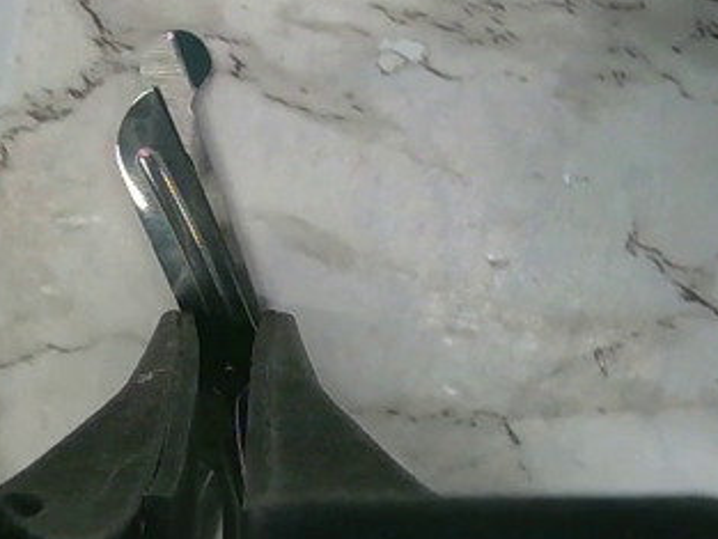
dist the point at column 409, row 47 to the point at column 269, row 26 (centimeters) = 2.2
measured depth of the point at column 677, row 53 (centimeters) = 14.6
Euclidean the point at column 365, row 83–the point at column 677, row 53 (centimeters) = 5.0
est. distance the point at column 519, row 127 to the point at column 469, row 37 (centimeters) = 1.7
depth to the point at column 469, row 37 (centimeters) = 14.2
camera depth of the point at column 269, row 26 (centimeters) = 13.9
